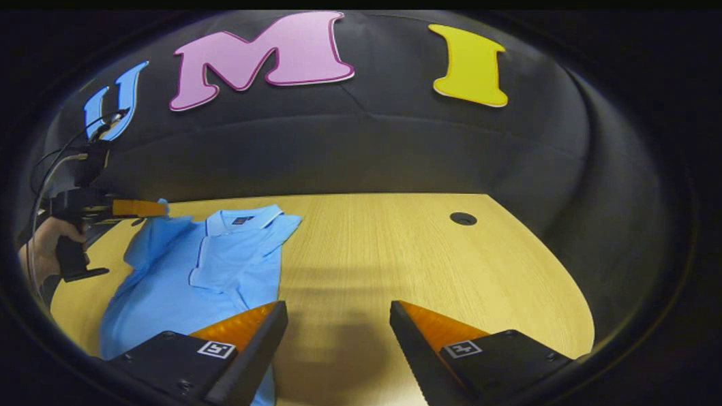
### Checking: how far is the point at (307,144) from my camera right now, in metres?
0.429 m

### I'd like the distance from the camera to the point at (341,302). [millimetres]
233 mm

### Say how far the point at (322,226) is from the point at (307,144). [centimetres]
19.6 cm

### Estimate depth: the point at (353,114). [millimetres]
391 mm

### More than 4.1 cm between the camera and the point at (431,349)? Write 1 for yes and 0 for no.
1

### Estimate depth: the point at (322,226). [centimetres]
40.2 cm

